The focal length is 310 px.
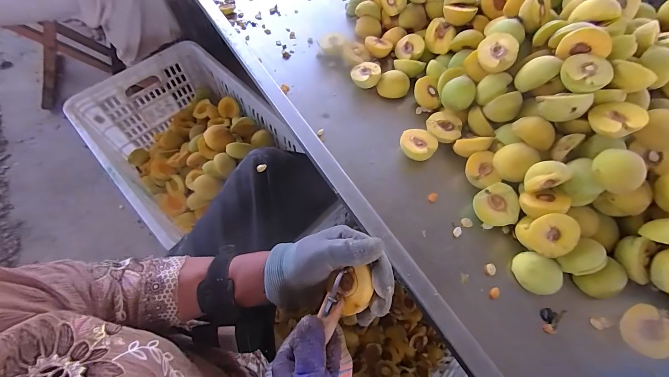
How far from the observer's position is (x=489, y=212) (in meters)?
0.458

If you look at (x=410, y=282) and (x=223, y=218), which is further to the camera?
(x=223, y=218)

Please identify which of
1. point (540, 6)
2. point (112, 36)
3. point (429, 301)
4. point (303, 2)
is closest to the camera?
point (429, 301)

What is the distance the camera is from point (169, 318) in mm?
318

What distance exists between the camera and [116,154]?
34.20 inches

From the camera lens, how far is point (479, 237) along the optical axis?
0.453 m

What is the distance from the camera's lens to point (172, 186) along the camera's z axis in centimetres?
78.0

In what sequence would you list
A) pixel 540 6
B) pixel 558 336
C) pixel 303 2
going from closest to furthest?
pixel 558 336, pixel 540 6, pixel 303 2

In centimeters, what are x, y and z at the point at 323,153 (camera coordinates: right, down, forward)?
(-1.7, -5.5, 47.8)

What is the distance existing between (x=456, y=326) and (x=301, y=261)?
0.202 meters

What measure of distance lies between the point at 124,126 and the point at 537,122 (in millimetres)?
1014

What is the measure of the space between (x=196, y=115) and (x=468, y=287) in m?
0.870

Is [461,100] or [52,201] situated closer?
[461,100]

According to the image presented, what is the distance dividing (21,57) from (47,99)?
32.5cm

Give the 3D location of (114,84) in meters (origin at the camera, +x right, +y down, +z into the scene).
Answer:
(-0.575, -0.271, 0.800)

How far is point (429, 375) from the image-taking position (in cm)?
58.0

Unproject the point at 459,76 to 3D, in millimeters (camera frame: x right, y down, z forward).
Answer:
(221, -199, 542)

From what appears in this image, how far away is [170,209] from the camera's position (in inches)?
30.08

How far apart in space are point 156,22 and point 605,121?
108.9cm

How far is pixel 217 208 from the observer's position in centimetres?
49.0

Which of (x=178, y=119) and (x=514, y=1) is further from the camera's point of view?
(x=178, y=119)

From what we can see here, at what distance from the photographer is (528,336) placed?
39.8cm

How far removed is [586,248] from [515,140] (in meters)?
0.181
